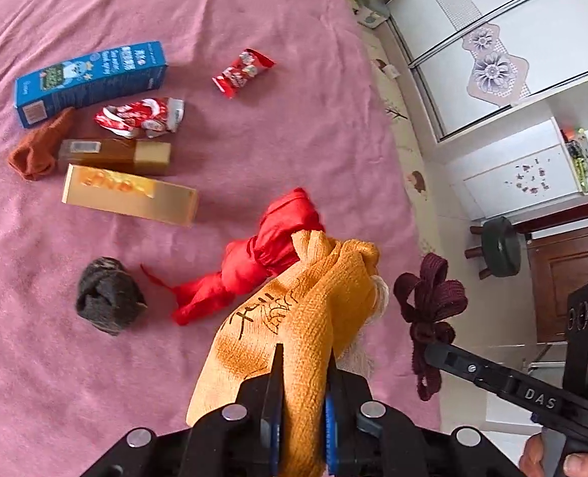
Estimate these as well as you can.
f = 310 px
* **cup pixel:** Not visible
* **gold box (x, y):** (130,194)
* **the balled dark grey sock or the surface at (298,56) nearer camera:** The balled dark grey sock
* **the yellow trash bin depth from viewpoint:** Can't see any yellow trash bin
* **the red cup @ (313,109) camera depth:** Not found
